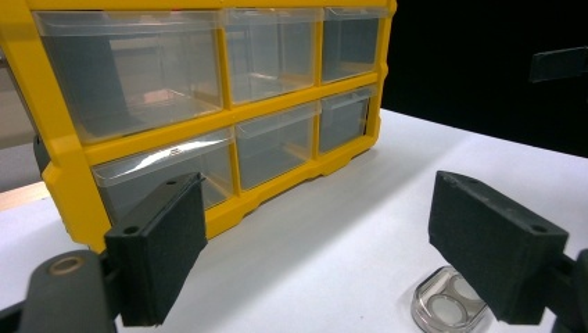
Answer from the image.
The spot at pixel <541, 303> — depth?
around 68 millimeters
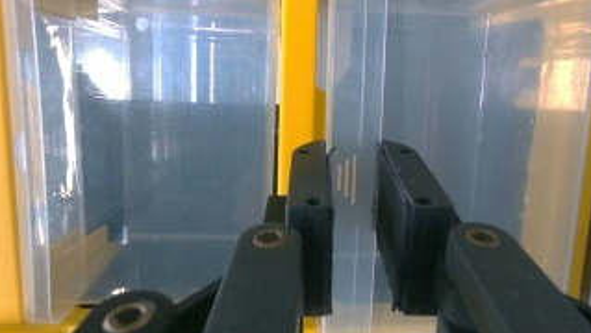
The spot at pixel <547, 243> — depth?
around 126 millimeters
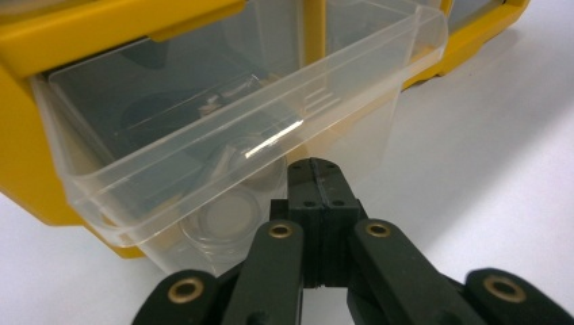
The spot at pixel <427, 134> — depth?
around 205 millimeters
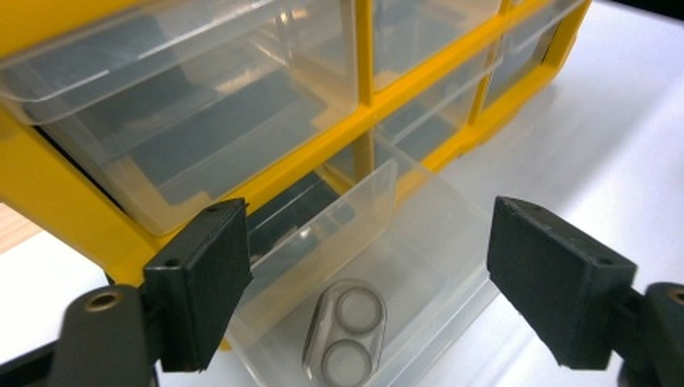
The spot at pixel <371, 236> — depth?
around 253 millimeters
